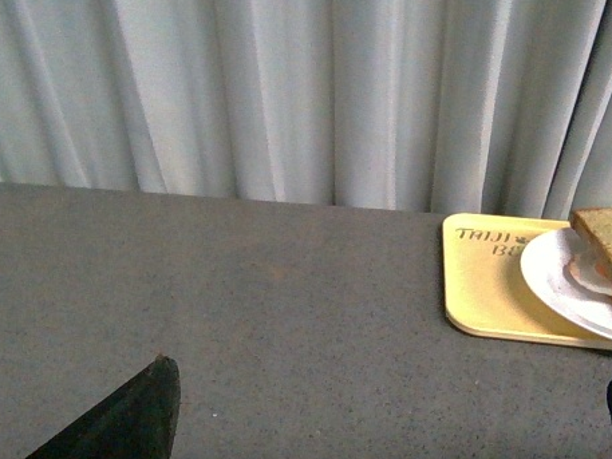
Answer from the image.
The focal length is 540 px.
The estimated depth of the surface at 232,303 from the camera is 529 millimetres.
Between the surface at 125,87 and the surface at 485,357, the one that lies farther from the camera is the surface at 125,87.
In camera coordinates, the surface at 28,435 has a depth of 392 millimetres.
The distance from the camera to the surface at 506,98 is 625 millimetres.
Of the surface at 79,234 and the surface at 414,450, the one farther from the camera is the surface at 79,234.
